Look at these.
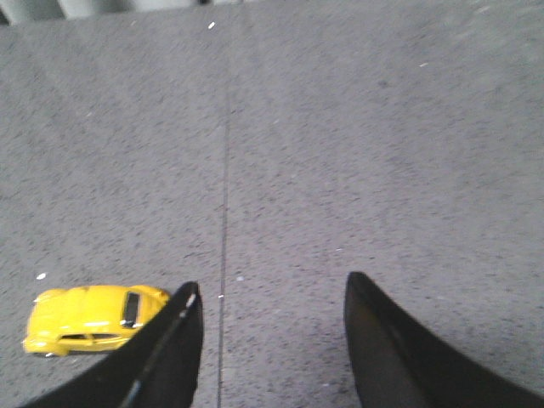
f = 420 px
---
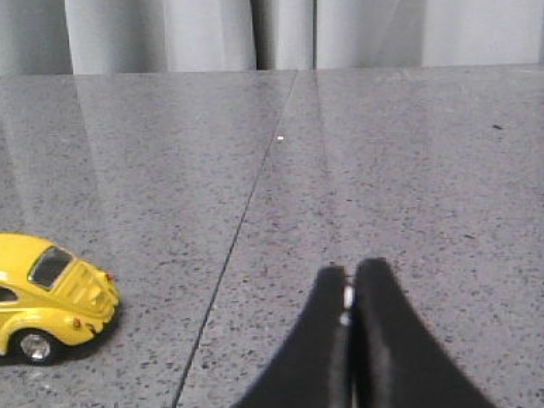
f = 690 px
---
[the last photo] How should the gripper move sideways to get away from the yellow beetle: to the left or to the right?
right

